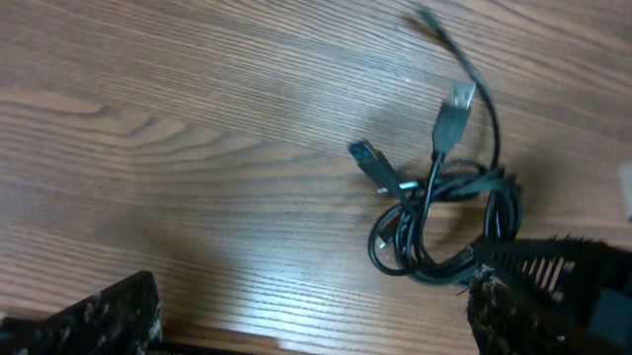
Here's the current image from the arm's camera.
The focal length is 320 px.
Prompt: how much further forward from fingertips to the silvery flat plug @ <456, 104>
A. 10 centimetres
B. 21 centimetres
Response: B

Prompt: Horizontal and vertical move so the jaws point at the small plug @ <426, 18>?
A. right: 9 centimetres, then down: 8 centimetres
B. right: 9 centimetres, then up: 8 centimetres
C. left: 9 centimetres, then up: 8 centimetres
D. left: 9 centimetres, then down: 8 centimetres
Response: B

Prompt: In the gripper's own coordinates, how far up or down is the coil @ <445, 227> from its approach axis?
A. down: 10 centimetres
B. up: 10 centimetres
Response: A

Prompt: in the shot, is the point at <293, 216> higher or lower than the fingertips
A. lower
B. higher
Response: B

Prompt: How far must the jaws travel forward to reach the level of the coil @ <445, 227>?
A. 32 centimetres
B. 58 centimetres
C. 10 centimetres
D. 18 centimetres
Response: D

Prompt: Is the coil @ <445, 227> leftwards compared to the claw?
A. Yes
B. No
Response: B

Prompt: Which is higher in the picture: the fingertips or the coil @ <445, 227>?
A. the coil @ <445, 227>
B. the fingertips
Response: A

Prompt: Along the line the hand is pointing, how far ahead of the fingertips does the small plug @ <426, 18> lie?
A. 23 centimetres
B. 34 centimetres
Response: A

